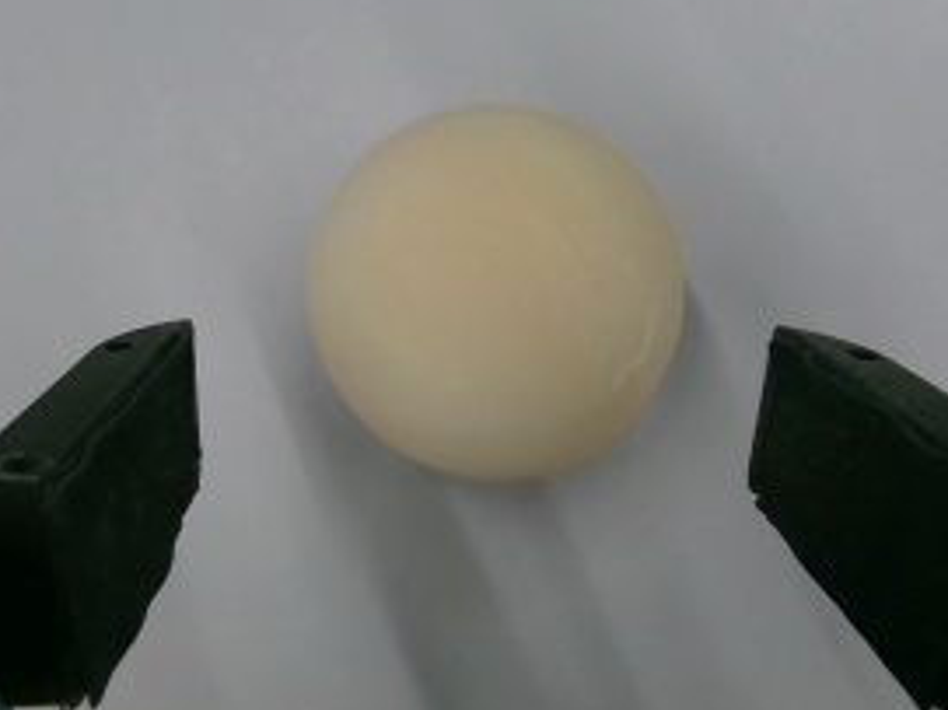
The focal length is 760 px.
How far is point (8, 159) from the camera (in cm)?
17.1
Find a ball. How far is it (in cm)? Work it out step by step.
Location: (498, 278)
Edge pixels: (309, 292), (680, 292)
Size in the image = 680 - 309 = 371 px
Real size ≈ 6.3 cm
Depth = focal length * real size / size in the image = 760 * 6.3 / 371 = 12.9 cm
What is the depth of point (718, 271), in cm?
16.1
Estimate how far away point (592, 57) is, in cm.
17.3
